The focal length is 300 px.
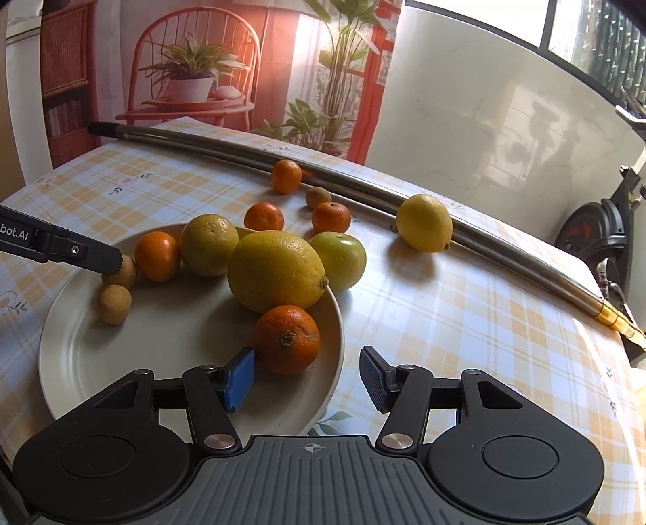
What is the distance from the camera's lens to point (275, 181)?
0.33m

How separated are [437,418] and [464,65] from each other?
1.38 metres

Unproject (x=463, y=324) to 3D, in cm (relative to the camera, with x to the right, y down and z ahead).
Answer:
(13.3, 3.6, 23.4)

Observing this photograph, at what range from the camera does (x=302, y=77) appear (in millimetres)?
861

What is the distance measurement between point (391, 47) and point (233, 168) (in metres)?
0.96

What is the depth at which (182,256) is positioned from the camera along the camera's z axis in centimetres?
20.8

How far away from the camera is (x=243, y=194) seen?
334 millimetres

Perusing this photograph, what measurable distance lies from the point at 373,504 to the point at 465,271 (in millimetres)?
297

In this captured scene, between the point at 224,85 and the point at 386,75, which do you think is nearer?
the point at 224,85

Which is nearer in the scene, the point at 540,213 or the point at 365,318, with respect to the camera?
the point at 365,318

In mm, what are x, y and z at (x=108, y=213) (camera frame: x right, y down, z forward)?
(-226, -78, 278)

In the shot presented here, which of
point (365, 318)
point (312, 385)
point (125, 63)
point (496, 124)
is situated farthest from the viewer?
point (496, 124)

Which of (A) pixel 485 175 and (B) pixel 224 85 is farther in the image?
(A) pixel 485 175

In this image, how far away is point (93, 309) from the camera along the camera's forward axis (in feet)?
0.58

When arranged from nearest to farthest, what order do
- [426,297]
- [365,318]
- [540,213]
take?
1. [365,318]
2. [426,297]
3. [540,213]

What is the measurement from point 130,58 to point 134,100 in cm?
15.0

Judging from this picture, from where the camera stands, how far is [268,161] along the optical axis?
365 millimetres

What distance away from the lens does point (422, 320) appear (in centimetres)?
23.1

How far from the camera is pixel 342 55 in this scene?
0.83m

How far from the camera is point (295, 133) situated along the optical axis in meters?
1.01

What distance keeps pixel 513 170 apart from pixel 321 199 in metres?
1.28

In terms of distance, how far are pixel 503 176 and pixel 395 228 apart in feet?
3.98

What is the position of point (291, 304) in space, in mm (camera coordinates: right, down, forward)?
(-11, 13, 181)
